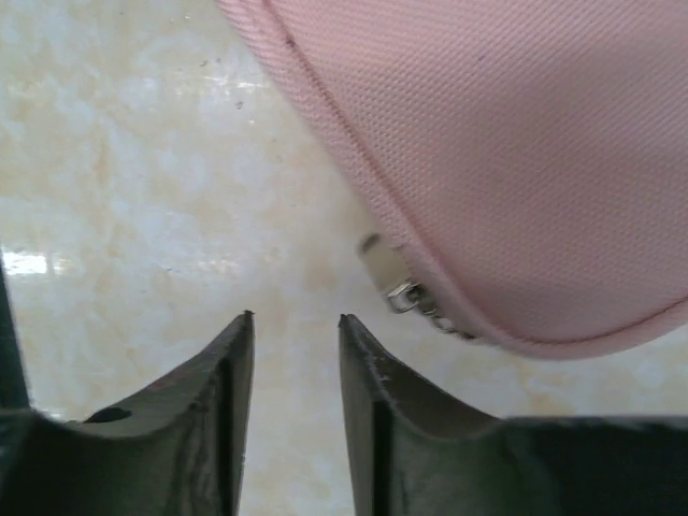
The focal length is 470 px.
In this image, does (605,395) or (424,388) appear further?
(605,395)

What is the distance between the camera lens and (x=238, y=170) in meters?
0.21

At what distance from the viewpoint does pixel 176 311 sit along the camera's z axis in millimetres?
228

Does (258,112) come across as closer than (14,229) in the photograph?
Yes

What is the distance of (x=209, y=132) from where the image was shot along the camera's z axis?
0.663 ft

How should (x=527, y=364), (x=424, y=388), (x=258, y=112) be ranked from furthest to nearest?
(x=527, y=364) > (x=258, y=112) > (x=424, y=388)

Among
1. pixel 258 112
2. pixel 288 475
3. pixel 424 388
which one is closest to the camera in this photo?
pixel 424 388

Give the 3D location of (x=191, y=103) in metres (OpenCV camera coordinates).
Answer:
(-0.067, -0.068, 0.199)

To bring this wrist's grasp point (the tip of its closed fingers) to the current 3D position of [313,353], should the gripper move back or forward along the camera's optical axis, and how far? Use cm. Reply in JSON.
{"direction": "forward", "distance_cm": 8.0}

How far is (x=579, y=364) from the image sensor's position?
218mm

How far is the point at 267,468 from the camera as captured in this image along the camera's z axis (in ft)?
0.82

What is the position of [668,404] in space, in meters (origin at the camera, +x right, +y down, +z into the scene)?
(0.147, 0.067, 0.220)

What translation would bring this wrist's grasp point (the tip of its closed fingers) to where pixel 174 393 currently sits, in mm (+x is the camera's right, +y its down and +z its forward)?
(-16, 3, -66)

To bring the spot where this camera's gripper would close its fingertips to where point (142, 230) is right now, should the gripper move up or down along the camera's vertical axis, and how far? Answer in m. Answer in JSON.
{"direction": "up", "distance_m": 0.035}

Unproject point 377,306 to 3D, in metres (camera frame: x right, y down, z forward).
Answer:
(0.015, 0.023, 0.219)

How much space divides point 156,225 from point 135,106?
0.178 feet

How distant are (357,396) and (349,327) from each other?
27 millimetres

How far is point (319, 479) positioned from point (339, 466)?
0.58 inches

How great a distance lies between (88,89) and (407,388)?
197 millimetres

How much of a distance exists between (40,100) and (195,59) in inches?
3.09

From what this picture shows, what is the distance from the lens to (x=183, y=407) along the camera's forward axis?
0.244 feet

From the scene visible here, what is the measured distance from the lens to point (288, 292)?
22.0 cm

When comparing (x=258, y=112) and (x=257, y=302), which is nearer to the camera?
(x=258, y=112)

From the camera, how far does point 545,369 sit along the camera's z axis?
0.22 m

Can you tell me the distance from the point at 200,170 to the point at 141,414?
15.5cm

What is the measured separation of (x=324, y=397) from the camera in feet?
0.77

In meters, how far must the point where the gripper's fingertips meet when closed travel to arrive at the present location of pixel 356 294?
0.07
